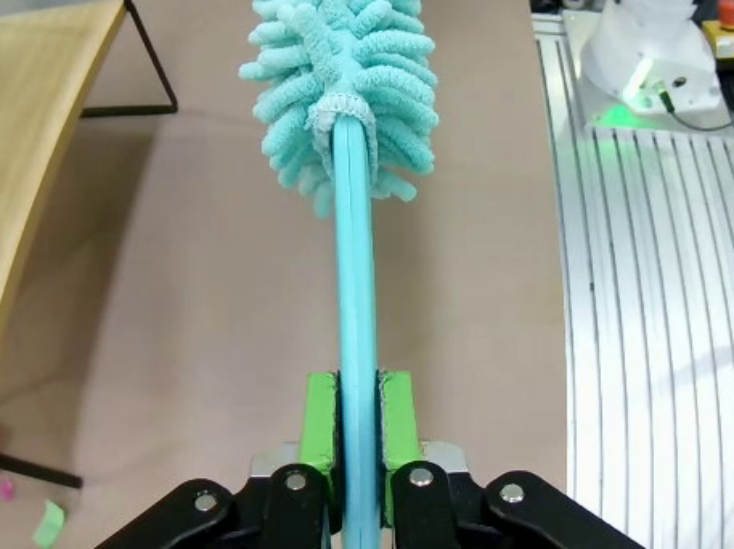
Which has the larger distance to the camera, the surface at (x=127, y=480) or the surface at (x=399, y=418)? The surface at (x=127, y=480).
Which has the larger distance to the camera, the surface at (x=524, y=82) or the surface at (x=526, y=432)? The surface at (x=524, y=82).
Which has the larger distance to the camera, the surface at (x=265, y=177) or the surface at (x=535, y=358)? The surface at (x=265, y=177).
